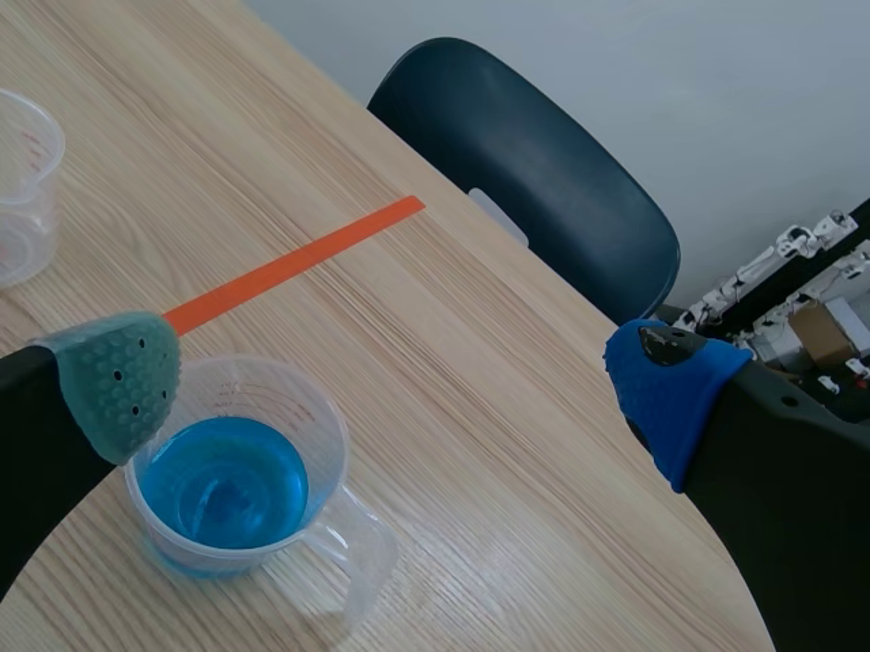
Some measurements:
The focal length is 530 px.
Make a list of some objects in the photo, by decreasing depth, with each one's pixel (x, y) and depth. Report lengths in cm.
1. brown cardboard box: [820, 334], 183.9 cm
2. dark teal chair: [466, 112], 65.1 cm
3. orange tape strip: [196, 313], 35.7 cm
4. clear plastic measuring cup: [336, 524], 31.2 cm
5. clear plastic measuring cup: [31, 143], 30.4 cm
6. blue liquid: [220, 482], 28.8 cm

